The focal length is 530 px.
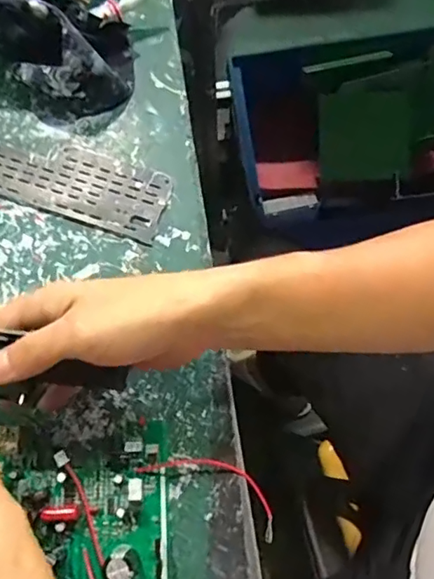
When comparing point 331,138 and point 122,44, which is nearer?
point 122,44

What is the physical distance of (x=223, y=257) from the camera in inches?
44.92

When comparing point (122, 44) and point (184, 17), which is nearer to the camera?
point (122, 44)

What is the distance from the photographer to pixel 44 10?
0.365m

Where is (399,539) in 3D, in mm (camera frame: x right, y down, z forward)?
(169, 231, 497)

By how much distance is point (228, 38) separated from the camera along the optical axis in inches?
55.13

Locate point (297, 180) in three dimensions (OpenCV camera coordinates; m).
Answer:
(0.162, -0.220, 1.075)

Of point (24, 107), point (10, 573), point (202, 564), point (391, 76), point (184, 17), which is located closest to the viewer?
point (10, 573)

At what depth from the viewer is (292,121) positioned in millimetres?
1005

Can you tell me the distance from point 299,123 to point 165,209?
69.6 centimetres

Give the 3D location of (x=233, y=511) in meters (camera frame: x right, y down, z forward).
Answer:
(0.010, 0.142, 0.341)

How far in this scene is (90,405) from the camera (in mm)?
356

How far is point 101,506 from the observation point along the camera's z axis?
33.4 cm

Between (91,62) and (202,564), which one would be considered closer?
(202,564)

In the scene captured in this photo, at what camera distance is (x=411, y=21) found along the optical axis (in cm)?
137.0

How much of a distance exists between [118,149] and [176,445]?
0.225 m

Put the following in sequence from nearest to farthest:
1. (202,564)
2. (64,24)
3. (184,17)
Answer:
(202,564)
(64,24)
(184,17)

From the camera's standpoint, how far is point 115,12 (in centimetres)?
40.8

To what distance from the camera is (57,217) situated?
1.283 feet

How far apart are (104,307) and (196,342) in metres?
0.059

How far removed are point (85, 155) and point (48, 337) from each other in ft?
0.622

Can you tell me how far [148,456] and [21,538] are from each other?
0.340 feet

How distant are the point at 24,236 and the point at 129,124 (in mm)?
120
